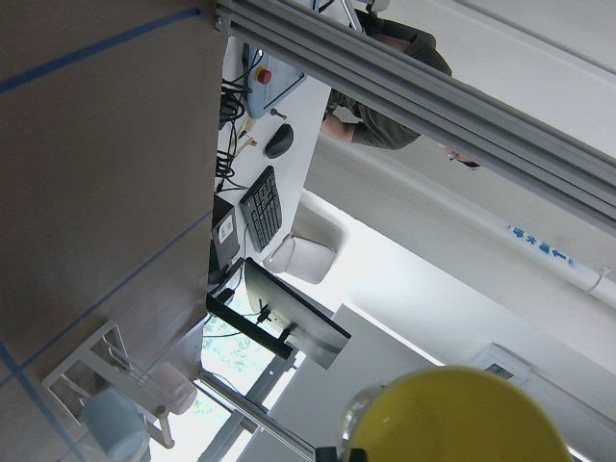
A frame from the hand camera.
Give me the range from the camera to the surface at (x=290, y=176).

1482 mm.

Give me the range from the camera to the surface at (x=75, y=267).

574 mm.

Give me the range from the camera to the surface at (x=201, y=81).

594 mm.

